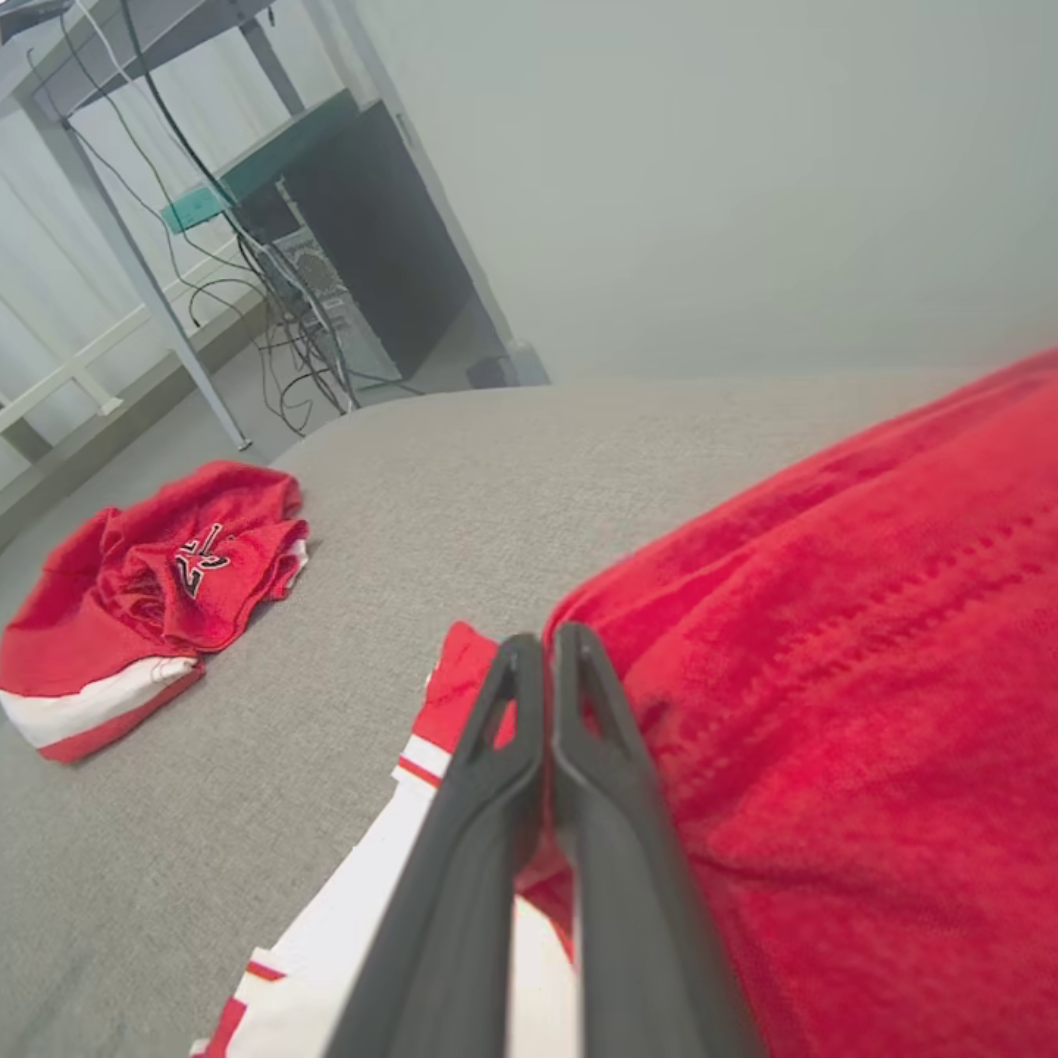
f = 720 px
Please estimate the real-world length of the garment at pixel (159, 578), taking its longest visible dimension. Measure in cm.
=> About 21.2 cm.
distance from camera to the garment at pixel (159, 578)? Measure in cm.
=> It's about 41.1 cm away.
